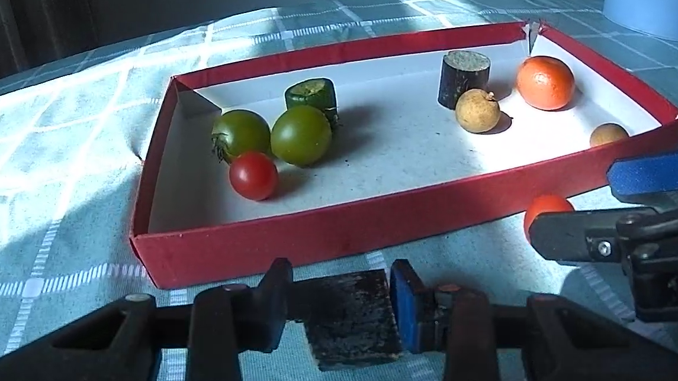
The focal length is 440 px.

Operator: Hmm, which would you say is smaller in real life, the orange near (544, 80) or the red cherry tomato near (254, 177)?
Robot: the red cherry tomato
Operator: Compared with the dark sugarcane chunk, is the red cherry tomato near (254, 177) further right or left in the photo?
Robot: left
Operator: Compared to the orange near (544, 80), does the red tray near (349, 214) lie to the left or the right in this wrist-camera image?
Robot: left
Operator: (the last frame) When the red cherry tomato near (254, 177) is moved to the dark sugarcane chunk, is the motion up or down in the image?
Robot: up
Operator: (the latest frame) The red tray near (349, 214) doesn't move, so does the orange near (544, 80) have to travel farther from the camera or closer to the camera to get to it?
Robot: closer
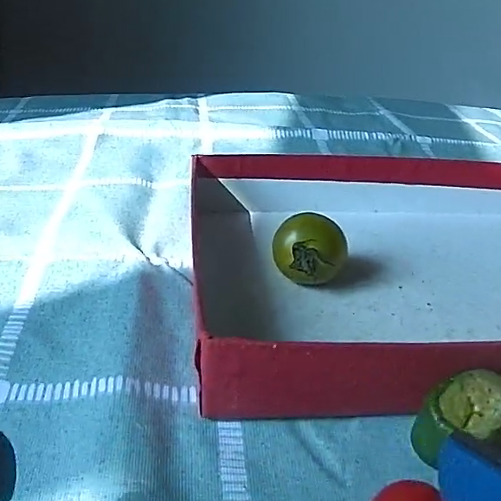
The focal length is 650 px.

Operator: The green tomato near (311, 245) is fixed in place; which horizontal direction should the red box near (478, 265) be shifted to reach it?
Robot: left
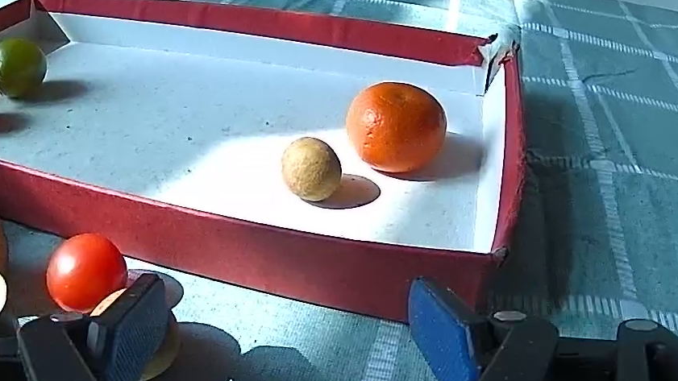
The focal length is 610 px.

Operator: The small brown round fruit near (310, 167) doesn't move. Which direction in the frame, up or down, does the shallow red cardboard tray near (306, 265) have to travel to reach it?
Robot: up
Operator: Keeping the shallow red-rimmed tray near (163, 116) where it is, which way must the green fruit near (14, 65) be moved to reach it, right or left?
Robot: right
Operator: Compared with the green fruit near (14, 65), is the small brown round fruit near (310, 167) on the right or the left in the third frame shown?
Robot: right
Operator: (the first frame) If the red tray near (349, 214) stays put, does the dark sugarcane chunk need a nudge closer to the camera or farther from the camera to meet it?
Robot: closer
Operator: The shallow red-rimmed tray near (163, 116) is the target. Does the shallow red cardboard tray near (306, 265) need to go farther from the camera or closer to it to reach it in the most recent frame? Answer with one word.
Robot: farther
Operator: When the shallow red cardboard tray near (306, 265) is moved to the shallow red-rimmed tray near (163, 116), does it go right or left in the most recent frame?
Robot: left
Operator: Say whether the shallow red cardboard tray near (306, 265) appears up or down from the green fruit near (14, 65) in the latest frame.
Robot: down
